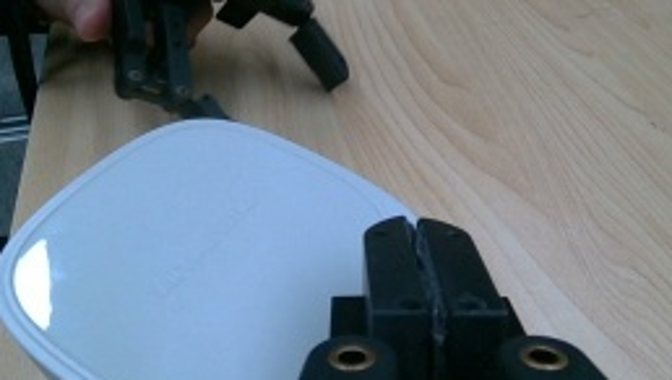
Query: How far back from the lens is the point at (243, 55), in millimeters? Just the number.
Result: 382
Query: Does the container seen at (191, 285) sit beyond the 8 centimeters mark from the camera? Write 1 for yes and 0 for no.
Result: 1
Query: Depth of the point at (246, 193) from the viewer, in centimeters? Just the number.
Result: 13.3
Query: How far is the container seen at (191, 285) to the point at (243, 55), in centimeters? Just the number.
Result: 29.3
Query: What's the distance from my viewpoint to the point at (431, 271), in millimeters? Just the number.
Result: 91
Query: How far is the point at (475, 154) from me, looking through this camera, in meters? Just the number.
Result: 0.313
